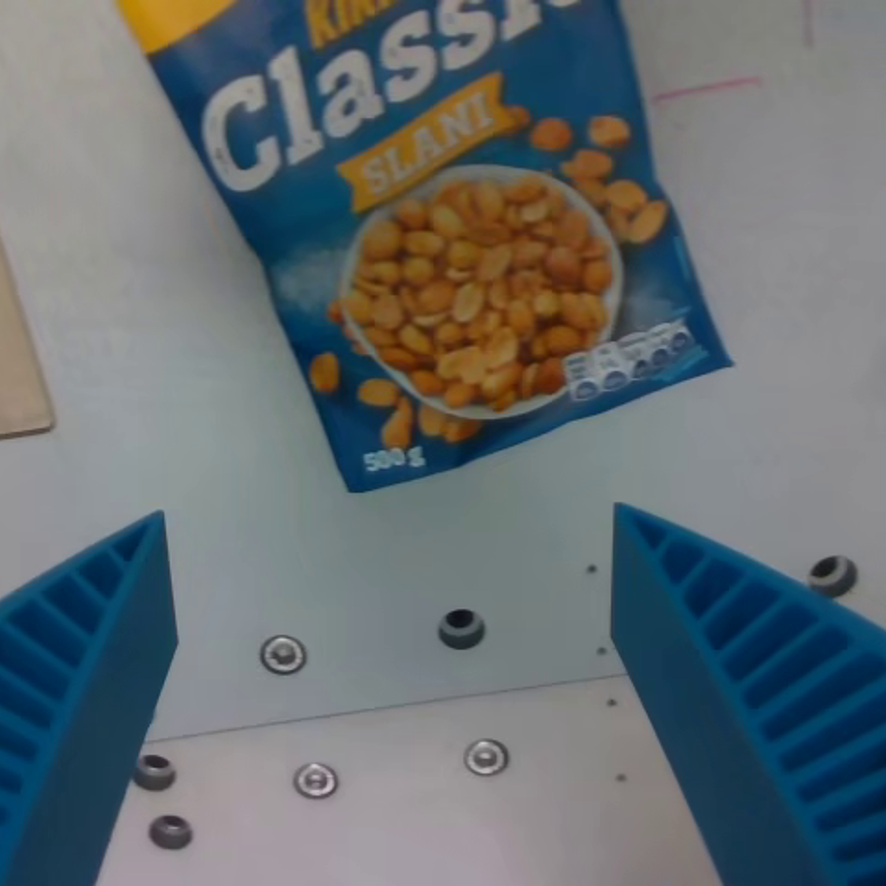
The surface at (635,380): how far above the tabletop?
It's 3cm up.
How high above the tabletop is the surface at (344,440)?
Its height is 2cm.
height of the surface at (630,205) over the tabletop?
Its height is 4cm.
